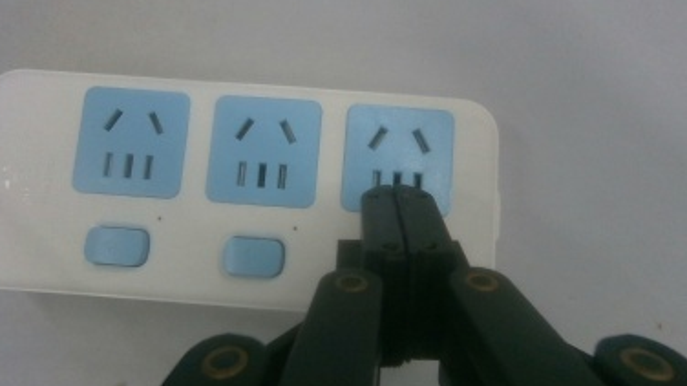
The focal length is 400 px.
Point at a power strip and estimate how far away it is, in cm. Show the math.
Location: (165, 189)
Edges: (227, 304), (242, 85)
Span in pixels = sqrt((242 - 227)**2 + (304 - 85)**2) = 220 px
Actual span ~ 6.9 cm
Depth = focal length * actual span / span in pixels = 400 * 6.9 / 220 = 12.5 cm
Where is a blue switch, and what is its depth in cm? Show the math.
Location: (117, 244)
Edges: (84, 246), (148, 246)
Span in pixels = 148 - 84 = 64 px
Actual span ~ 1.9 cm
Depth = focal length * actual span / span in pixels = 400 * 1.9 / 64 = 11.9 cm
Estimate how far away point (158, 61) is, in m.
0.160
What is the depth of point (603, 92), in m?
0.161
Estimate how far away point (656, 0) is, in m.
0.166
